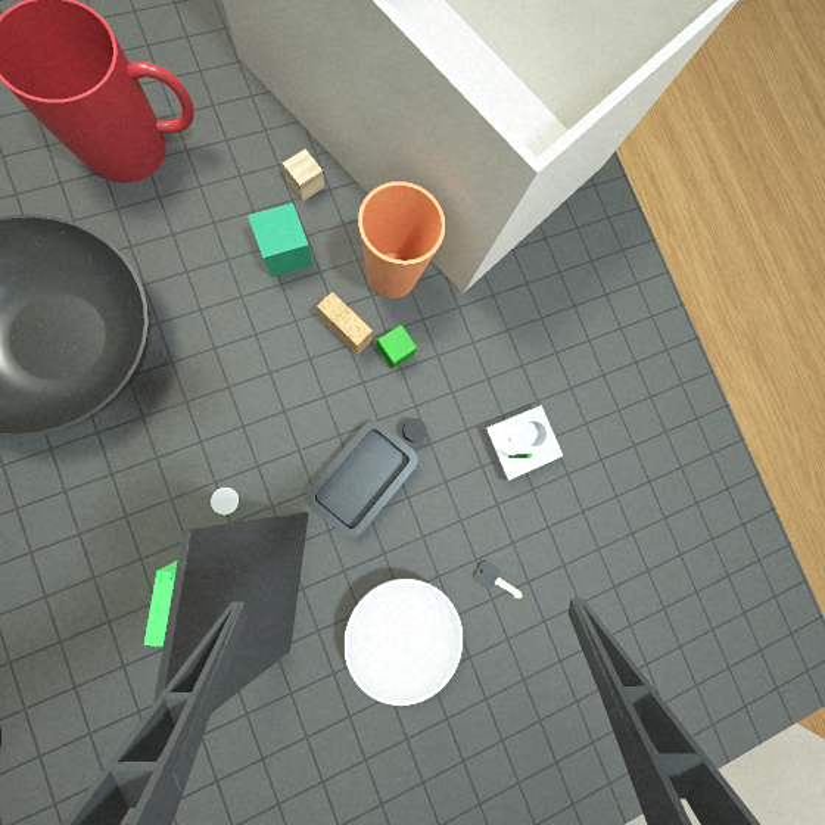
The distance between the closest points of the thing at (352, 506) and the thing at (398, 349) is 5.6 cm.
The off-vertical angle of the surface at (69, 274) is 59°.
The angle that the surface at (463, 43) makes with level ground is 0°.
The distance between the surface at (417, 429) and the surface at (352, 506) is 9.5 cm.
